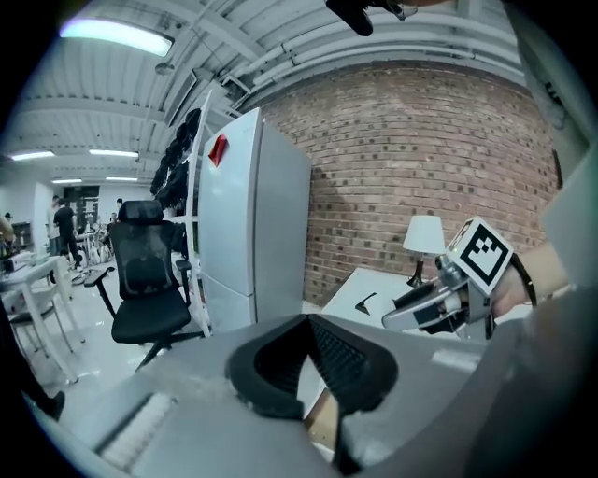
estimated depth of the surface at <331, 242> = 99.4 cm
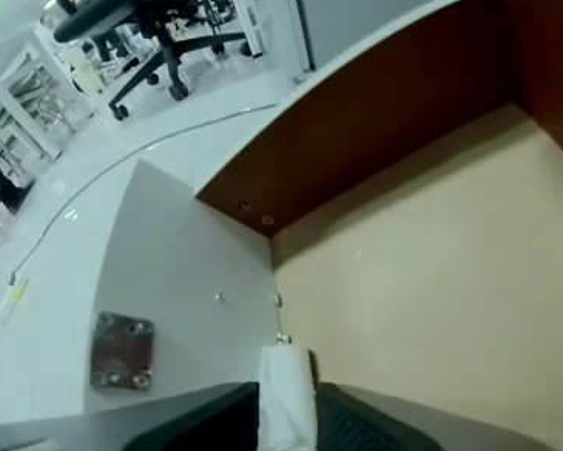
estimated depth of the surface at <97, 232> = 44.4 cm
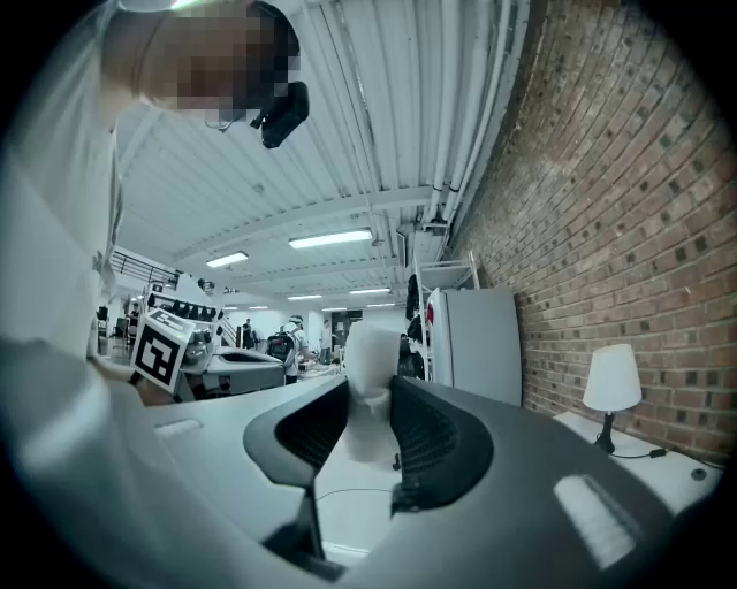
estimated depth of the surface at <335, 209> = 201.0 cm
